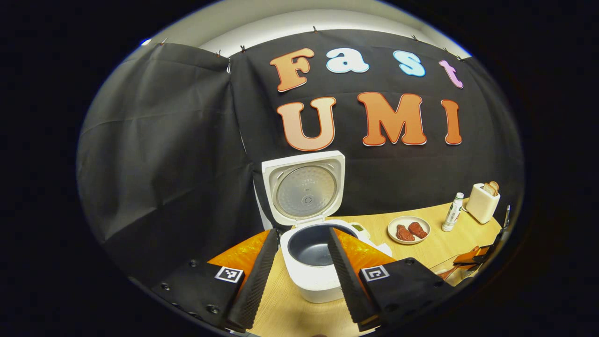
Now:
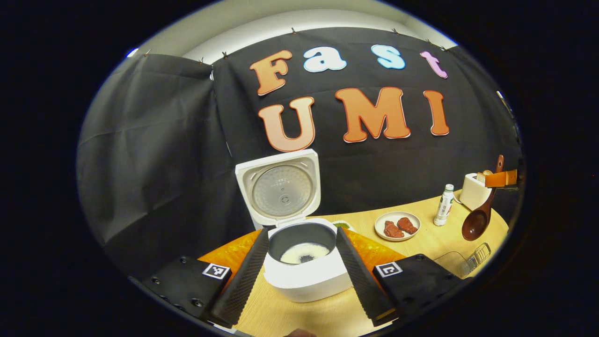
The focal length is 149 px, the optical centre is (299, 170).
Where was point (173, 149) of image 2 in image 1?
[187, 141]
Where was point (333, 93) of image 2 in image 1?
[355, 95]
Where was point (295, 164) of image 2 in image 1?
[322, 165]
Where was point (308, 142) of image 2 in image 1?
[327, 142]
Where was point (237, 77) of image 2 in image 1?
[256, 72]
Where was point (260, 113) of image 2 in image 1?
[279, 110]
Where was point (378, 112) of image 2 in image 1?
[397, 118]
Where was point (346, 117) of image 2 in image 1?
[366, 120]
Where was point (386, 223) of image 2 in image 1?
[398, 226]
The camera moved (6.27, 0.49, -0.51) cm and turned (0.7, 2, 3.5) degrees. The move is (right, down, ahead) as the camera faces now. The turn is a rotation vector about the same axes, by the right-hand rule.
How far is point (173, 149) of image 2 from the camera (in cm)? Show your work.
Match in image 1: (187, 141)
Lens distortion: too large to triangulate
Estimated depth ≈ 51.7 cm
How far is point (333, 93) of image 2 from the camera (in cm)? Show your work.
Match in image 1: (355, 95)
Lens distortion: too large to triangulate
Estimated depth ≈ 63.5 cm
